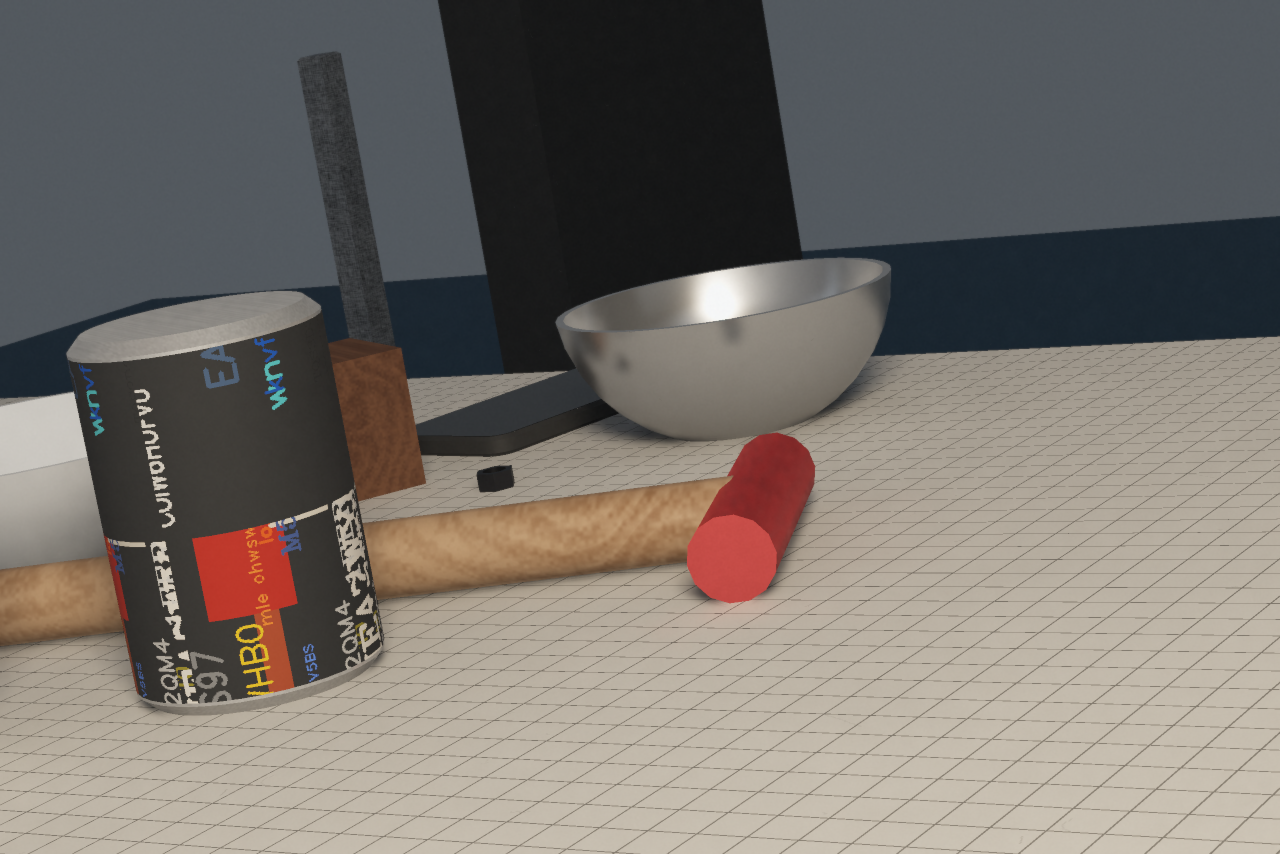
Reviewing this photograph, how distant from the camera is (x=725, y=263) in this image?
364.2 cm

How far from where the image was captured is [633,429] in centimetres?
113.6

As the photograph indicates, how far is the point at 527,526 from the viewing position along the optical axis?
903 mm

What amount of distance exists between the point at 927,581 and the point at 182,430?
21.8cm

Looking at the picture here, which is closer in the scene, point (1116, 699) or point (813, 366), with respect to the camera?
point (1116, 699)

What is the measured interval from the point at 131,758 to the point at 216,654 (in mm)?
40

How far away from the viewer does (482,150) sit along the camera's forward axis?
338.6 cm

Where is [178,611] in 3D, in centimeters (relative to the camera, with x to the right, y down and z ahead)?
(-13.0, 5.2, 81.6)

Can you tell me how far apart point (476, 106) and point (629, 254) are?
262 mm

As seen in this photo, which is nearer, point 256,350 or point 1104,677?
point 1104,677

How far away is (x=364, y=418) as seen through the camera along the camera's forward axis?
1.09 m

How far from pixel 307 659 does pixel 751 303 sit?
384 millimetres

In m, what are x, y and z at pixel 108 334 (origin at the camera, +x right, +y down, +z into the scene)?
(-0.152, -0.026, 0.825)

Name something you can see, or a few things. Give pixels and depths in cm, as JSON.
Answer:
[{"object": "can", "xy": [227, 502], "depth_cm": 80.8}, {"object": "bowl", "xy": [732, 355], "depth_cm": 104.4}]

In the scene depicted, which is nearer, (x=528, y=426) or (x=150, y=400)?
(x=150, y=400)

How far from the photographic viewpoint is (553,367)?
3408 millimetres

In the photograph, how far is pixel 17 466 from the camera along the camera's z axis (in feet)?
3.68

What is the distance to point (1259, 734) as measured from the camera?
2.161ft
